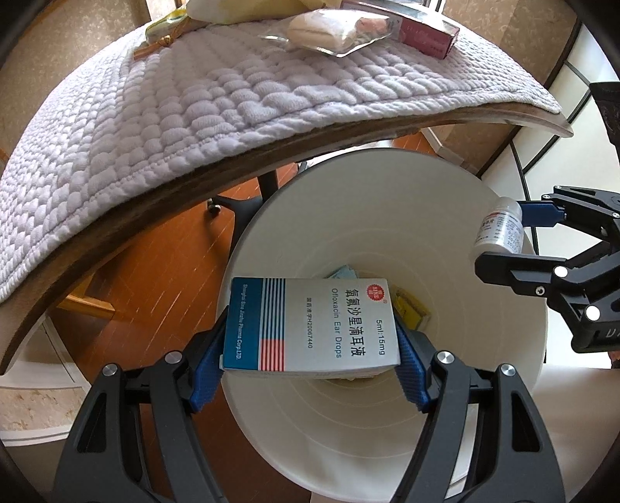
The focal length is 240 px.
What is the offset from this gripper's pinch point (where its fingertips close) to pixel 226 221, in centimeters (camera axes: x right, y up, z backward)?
(-29.8, 15.0, -70.9)

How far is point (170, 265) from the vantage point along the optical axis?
2.543 feet

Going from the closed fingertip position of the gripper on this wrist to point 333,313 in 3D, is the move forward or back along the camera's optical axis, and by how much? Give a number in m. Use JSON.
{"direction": "back", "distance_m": 0.038}

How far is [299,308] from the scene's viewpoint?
9.4 centimetres

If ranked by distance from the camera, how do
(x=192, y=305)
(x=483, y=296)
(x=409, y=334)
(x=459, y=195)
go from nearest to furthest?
(x=409, y=334) → (x=459, y=195) → (x=483, y=296) → (x=192, y=305)

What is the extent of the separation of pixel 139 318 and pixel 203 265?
33.9 centimetres

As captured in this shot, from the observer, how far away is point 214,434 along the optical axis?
0.62 metres

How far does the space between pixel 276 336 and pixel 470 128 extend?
49.69 inches

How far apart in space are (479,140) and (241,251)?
1280 millimetres

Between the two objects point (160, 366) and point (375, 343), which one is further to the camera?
point (375, 343)

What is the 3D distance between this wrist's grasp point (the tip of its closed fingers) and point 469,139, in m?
1.26

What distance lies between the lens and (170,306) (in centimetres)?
73.2

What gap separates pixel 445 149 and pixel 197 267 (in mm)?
1290

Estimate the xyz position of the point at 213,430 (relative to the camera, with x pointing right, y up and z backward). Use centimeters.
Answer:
(-33.3, -63.2, -62.4)

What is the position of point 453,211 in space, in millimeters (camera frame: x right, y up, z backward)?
(116, 33, -161)

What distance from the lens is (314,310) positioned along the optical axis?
93mm

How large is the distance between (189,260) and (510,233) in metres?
0.88

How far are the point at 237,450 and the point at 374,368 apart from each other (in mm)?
887

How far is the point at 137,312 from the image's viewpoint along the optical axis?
709 mm

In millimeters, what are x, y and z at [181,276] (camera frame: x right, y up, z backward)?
(-448, -85, -769)

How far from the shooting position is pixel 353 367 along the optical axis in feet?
0.27

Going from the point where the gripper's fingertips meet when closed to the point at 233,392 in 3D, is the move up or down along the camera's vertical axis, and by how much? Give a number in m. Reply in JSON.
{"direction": "down", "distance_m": 0.037}

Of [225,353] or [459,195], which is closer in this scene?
[225,353]

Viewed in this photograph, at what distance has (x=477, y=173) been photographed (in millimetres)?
1019

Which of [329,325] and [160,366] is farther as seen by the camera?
[329,325]

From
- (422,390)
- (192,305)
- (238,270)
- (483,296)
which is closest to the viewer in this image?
(422,390)

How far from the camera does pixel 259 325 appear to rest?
8.8cm
